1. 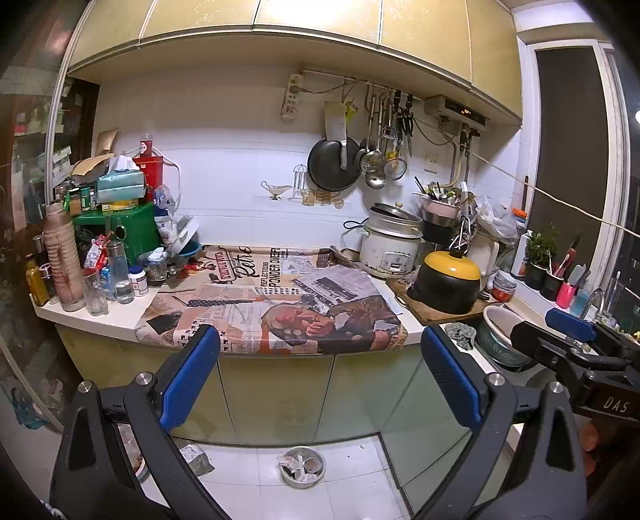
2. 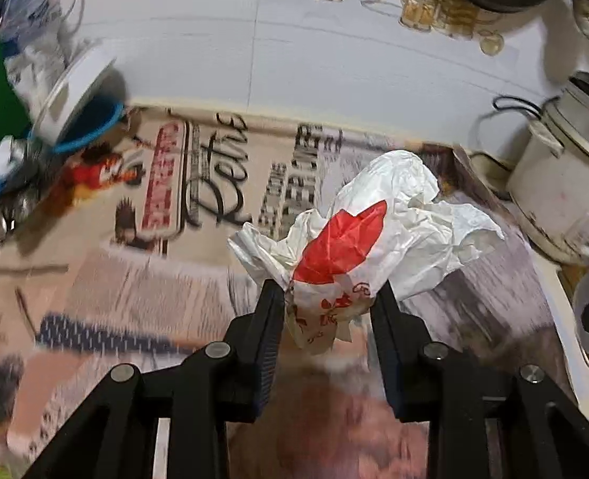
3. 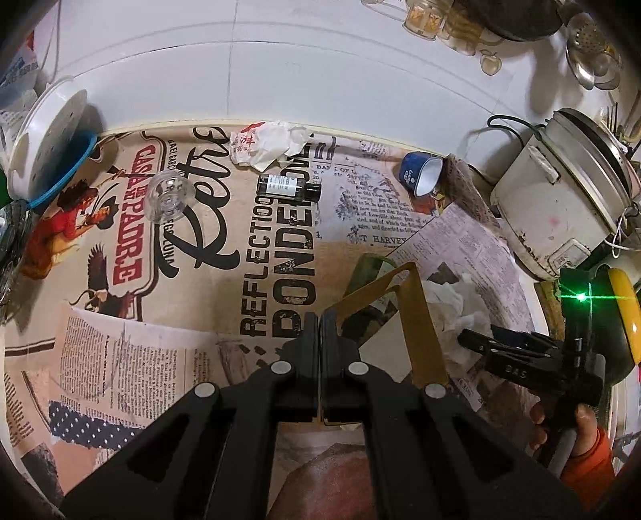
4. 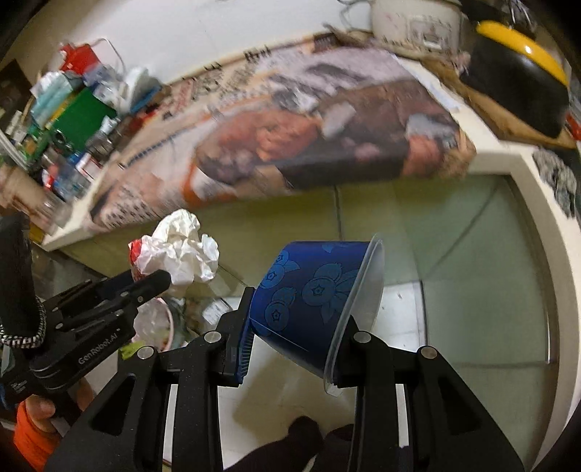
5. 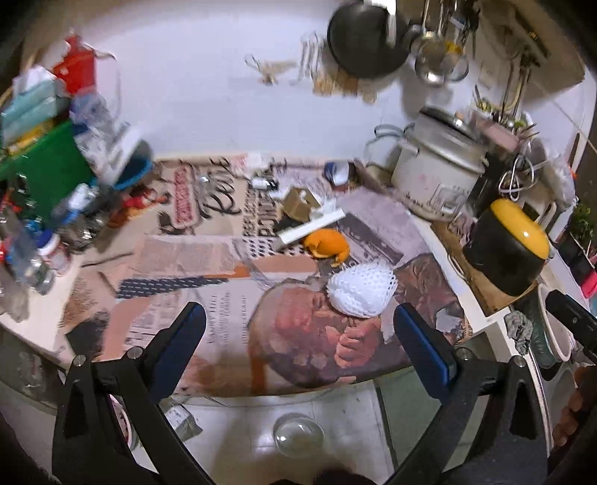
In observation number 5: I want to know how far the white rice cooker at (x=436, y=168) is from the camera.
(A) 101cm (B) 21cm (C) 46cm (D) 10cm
C
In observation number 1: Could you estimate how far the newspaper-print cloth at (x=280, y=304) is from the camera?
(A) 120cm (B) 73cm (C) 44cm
B
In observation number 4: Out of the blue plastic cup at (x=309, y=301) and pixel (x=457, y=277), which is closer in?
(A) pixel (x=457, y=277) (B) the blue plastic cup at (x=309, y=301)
B
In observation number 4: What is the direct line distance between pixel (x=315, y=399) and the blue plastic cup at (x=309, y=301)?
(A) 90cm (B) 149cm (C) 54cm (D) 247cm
A
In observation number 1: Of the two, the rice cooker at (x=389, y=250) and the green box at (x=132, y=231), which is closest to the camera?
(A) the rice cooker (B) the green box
B
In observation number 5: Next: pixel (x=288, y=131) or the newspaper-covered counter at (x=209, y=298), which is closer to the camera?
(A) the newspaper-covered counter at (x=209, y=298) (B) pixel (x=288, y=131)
A
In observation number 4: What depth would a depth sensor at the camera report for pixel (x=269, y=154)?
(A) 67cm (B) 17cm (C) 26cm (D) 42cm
C
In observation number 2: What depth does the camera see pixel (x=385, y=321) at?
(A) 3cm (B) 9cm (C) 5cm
B
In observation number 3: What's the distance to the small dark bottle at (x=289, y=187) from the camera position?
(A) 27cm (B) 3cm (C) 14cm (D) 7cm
A
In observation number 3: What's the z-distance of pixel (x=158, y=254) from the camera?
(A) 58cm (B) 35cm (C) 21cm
C
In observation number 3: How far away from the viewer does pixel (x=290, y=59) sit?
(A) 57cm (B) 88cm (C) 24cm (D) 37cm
C
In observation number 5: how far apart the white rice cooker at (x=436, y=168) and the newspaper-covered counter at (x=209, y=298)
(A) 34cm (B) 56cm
B
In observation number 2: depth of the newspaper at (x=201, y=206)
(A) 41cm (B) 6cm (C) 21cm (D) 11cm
A
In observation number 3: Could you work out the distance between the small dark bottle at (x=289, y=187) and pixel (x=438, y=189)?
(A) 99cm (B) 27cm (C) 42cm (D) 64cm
B
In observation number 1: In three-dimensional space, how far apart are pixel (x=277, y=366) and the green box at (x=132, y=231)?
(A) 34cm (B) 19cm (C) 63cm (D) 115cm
C
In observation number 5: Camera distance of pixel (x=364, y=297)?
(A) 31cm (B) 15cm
A
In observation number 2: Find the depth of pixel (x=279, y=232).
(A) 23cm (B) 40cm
B
